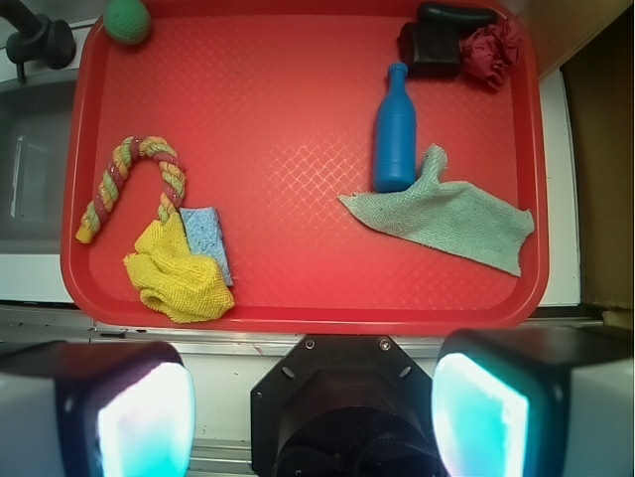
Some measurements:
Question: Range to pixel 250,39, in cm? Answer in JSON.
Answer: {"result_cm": 28.8}

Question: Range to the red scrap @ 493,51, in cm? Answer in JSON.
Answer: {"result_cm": 26.4}

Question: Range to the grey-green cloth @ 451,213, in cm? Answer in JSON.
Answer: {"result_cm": 26.8}

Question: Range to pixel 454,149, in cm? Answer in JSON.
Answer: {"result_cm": 28.0}

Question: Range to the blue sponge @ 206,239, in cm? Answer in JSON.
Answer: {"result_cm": 25.5}

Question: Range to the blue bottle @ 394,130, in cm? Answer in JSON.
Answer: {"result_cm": 25.9}

